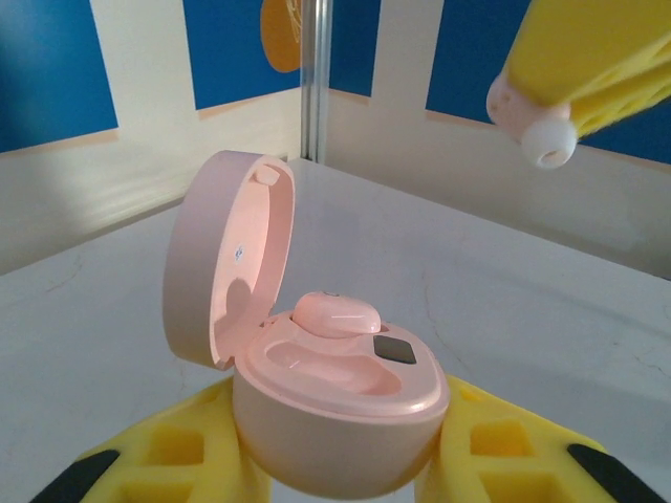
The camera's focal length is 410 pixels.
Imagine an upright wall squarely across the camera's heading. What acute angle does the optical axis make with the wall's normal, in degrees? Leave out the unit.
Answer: 33
